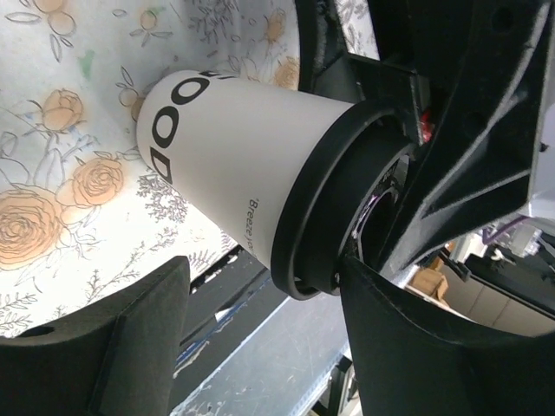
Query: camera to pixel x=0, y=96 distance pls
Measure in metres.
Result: 0.142 m
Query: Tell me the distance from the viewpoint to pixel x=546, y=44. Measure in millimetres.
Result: 116 mm
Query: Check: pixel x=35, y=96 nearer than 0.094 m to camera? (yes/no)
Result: No
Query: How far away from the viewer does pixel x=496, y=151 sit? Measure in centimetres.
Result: 15.7 cm
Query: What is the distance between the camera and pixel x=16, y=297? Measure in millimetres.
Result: 180 mm
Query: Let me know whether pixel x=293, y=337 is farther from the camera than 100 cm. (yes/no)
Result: No
